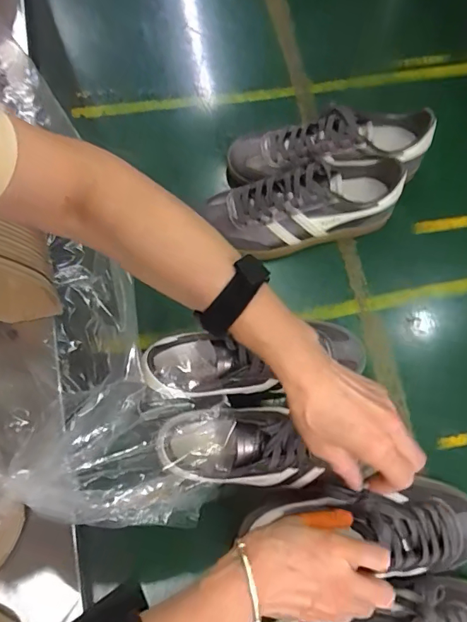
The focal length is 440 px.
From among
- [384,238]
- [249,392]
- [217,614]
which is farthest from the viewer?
[384,238]

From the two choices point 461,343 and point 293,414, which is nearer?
point 293,414

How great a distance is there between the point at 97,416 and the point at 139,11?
656mm

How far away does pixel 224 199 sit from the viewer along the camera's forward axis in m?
0.56

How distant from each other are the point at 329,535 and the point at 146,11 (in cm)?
80.0

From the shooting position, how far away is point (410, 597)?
0.43 meters

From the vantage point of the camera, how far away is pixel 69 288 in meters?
0.54

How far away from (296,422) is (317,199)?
29.1 cm

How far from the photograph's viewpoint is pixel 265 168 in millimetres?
583

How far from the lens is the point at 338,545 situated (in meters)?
0.35

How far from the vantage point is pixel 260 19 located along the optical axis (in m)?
0.69

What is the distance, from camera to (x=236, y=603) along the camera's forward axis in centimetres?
32.5

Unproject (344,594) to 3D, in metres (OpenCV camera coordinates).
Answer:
(0.089, 0.227, 0.352)

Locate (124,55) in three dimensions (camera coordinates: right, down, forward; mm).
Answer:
(-173, -407, 701)

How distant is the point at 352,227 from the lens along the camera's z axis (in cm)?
57.2

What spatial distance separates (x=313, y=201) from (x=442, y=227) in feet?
0.69

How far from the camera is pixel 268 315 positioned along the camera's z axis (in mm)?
322

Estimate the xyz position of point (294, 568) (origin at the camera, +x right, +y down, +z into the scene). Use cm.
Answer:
(4.8, 20.4, 34.9)

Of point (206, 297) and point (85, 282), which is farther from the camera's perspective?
point (85, 282)

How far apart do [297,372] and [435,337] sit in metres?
0.67

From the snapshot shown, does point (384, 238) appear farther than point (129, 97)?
Yes

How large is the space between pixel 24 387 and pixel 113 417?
12.5 cm

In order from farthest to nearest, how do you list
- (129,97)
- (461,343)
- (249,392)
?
(461,343) > (129,97) > (249,392)
